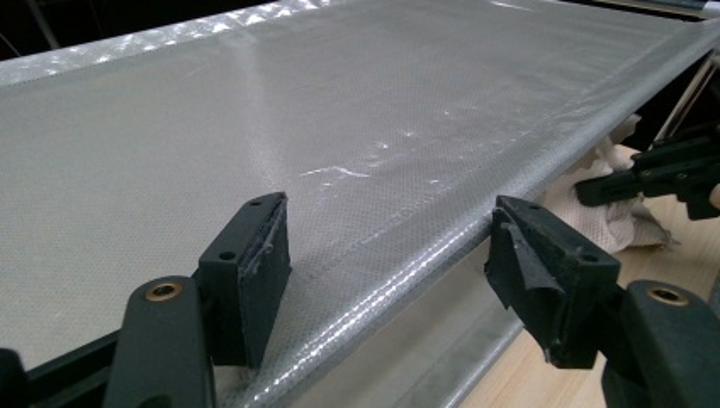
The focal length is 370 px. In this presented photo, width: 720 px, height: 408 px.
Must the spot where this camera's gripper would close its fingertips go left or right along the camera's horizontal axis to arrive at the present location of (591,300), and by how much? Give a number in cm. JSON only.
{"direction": "right", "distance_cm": 3.6}

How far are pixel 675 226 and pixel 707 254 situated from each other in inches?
1.42

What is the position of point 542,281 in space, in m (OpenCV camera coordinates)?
(0.040, 0.017, 0.080)

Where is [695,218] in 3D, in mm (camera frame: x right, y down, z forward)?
(240, 10, 262)

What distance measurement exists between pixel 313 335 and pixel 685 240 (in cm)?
42.4

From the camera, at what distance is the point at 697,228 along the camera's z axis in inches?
14.47

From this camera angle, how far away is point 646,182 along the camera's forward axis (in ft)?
0.912

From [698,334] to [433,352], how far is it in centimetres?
23.4

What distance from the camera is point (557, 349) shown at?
0.251ft

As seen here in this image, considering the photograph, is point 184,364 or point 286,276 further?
point 286,276

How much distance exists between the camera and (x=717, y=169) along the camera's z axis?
0.251 metres

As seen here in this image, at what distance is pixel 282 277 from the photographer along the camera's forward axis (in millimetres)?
100

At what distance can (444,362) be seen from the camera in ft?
0.873

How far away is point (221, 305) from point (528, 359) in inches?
10.42

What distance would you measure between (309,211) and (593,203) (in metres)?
0.258

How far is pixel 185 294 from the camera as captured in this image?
0.067 metres

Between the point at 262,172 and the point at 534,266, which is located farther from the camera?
the point at 262,172

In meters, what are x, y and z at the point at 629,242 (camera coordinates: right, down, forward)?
(0.243, 0.034, 0.331)

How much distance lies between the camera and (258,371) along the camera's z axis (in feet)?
0.252

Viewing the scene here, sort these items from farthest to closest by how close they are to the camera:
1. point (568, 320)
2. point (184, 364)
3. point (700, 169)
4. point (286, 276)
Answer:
point (700, 169) → point (286, 276) → point (568, 320) → point (184, 364)

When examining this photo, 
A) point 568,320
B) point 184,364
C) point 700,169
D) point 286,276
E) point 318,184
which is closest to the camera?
point 184,364

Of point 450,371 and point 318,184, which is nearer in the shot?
point 318,184

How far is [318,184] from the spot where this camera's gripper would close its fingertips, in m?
0.076

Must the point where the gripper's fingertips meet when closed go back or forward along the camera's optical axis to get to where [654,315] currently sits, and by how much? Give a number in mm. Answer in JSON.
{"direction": "back", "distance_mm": 52}

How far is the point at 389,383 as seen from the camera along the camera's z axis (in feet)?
0.842

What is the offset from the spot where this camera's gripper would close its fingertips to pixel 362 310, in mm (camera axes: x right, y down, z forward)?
(-9, 24, -23)

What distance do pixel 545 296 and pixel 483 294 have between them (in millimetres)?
246
